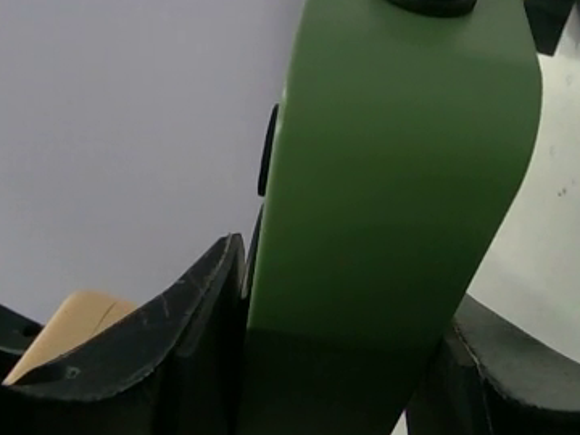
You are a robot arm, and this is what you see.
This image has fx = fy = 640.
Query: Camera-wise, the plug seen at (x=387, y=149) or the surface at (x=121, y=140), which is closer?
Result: The plug seen at (x=387, y=149).
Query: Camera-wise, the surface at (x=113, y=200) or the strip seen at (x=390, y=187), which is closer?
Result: The strip seen at (x=390, y=187).
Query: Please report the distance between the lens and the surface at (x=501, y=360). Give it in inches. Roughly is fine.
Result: 3 inches.
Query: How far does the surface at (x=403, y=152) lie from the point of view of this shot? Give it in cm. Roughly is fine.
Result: 8 centimeters.
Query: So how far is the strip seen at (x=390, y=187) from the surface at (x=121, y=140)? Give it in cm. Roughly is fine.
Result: 57 centimeters.
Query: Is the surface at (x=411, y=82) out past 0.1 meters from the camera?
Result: Nope.
